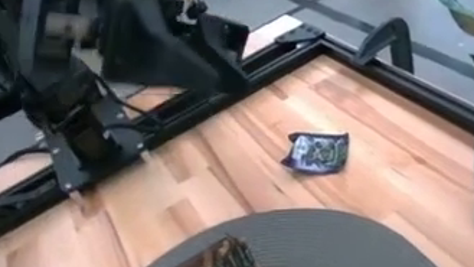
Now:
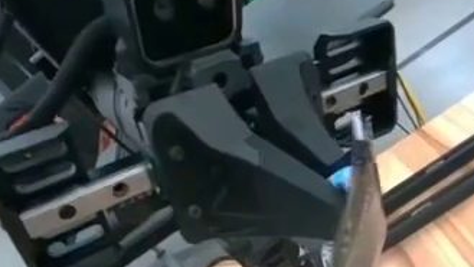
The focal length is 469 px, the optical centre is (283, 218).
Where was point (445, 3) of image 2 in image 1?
[260, 0]
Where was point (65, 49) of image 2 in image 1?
moved
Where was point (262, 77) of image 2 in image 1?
moved
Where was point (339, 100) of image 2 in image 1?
out of view
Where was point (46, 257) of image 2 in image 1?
moved
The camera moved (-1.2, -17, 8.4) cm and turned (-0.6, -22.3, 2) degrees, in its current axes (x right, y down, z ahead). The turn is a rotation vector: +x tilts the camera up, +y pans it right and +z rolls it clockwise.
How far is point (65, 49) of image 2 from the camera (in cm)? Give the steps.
In image 1: it moved, so can't triangulate
Depth by eye ≈ 22.0 cm
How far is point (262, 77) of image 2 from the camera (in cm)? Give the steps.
In image 1: it moved, so can't triangulate
Depth by eye ≈ 17.9 cm
